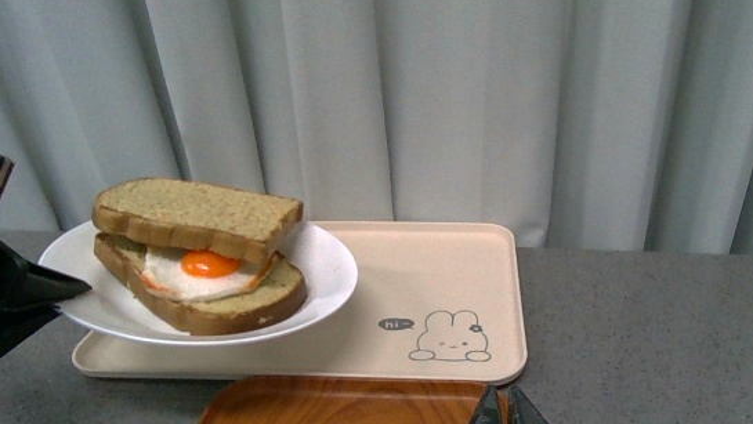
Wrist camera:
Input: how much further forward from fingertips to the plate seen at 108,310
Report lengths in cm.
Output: 24.1 cm
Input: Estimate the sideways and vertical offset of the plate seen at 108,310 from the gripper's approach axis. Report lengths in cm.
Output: 24.2 cm left / 14.1 cm down
